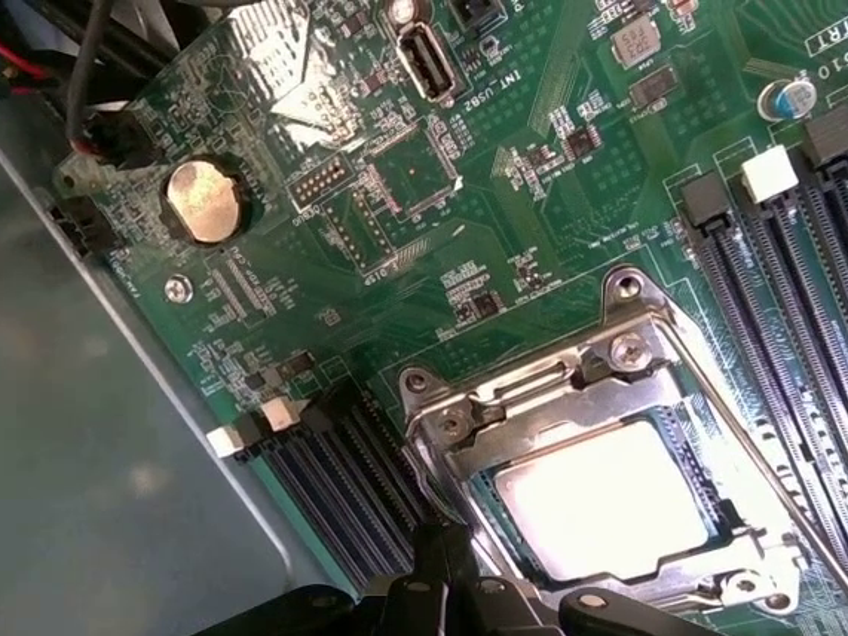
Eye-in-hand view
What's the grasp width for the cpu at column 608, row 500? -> 4.2 centimetres
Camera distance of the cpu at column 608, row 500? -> Looks like 14.5 centimetres.
